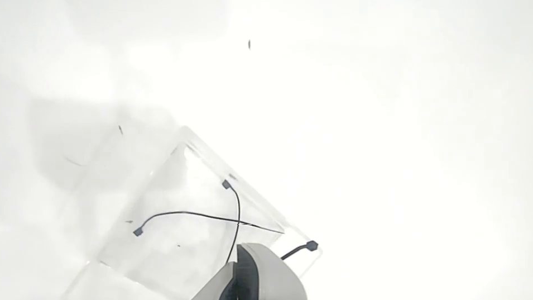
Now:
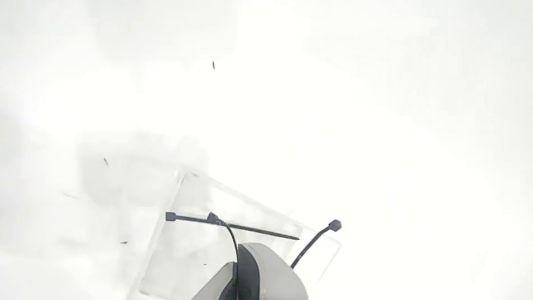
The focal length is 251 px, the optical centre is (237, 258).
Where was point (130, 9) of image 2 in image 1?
out of view
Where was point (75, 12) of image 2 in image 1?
out of view
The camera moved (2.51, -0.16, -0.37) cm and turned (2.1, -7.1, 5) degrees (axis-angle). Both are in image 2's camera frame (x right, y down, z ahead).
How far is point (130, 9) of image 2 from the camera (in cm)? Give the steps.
Same point in image 1: out of view, so can't triangulate
Depth ≈ 11.9 cm
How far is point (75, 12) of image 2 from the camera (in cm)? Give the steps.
Same point in image 1: out of view, so can't triangulate
Depth ≈ 11.6 cm
